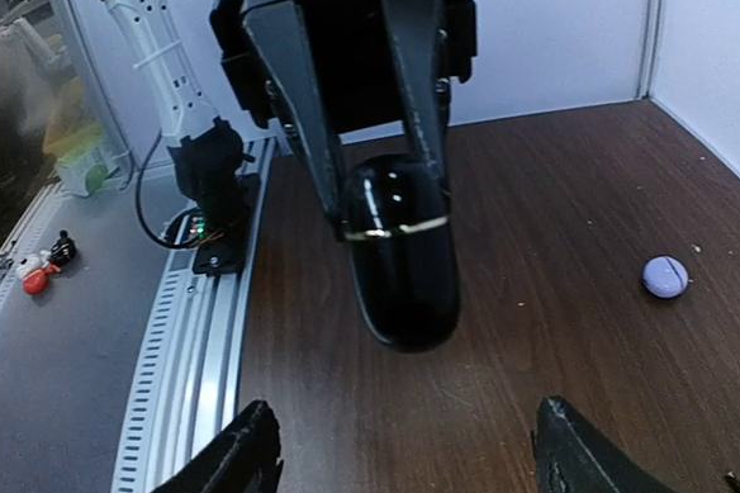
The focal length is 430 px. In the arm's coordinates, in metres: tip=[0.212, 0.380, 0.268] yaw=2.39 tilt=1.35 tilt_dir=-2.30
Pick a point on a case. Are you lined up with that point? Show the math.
Case: pixel (395, 262)
Spot straight below the gripper: below the picture
Error right in the picture ~ 0.003 m
Error up in the picture ~ 0.015 m
Picture right, in the arm's axes = (cos(yaw), sin(yaw)) = (cos(2.39), sin(2.39)) = (-0.731, 0.683)
Picture up, in the arm's axes = (-sin(yaw), cos(yaw)) = (-0.683, -0.731)
Move = error right * picture right + error up * picture up = 0.003 * (-0.731, 0.683) + 0.015 * (-0.683, -0.731) = (-0.012, -0.009) m
New position = tip + move = (0.212, 0.380) + (-0.012, -0.009) = (0.200, 0.371) m
Distance to move = sqrt((-0.012)**2 + (-0.009)**2) = 0.015 m
Lined up (within 0.02 m)? 0.015 < 0.02, so yes
